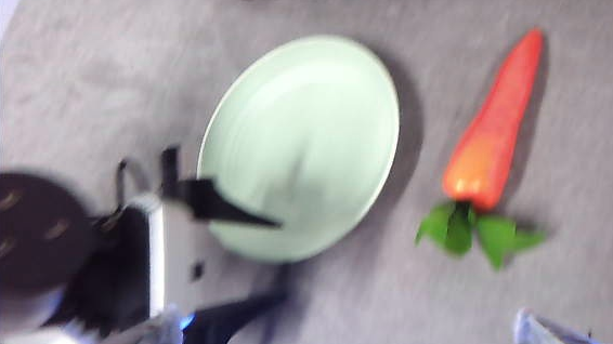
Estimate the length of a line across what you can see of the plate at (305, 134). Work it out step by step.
True size ~ 20.4 cm
Edges: (245, 256), (352, 41)
Apparent size = sqrt((352 - 245)**2 + (256 - 41)**2) = 240 px
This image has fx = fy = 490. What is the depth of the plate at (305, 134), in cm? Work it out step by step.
Depth = focal length * true size / apparent size = 490 * 20.4 / 240 = 41.6 cm
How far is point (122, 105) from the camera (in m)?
0.568
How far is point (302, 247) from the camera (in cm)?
40.7
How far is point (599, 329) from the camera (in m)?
0.303
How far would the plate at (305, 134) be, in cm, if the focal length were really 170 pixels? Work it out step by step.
Depth = focal length * true size / apparent size = 170 * 20.4 / 240 = 14.4 cm
